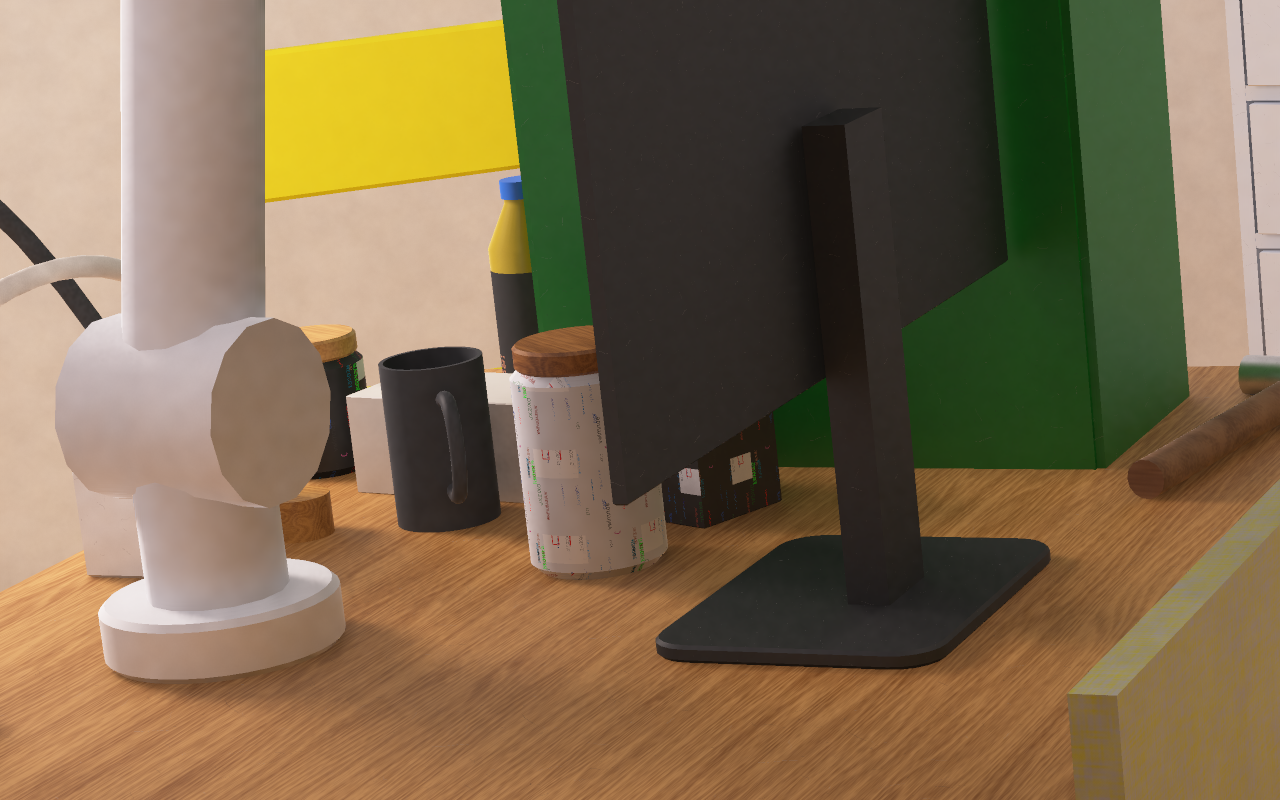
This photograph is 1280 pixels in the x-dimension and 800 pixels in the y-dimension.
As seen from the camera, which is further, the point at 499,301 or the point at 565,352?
the point at 499,301

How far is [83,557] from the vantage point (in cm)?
229.2

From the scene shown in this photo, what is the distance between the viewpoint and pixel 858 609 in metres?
1.955

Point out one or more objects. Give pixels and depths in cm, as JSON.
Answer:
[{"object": "mug", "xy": [440, 439], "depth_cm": 224.4}, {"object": "jar", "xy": [574, 465], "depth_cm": 208.9}]

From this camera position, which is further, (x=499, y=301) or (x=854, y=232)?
(x=499, y=301)

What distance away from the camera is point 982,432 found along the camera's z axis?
2.262 m

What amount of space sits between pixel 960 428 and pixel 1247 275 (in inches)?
70.59

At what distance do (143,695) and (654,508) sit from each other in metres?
0.335

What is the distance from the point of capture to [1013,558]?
6.631 feet

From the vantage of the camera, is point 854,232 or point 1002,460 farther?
point 1002,460

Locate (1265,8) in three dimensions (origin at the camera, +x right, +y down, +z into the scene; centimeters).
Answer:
(68.9, -43.1, 388.4)

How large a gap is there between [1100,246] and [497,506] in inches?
16.54

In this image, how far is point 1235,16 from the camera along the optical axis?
12.857 ft

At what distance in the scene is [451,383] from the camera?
7.345 ft

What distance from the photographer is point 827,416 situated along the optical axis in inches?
90.77

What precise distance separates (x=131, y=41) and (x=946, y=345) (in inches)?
22.82

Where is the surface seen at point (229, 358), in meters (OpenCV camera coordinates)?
(-0.227, -0.023, 1.954)

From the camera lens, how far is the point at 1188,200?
5.180 m
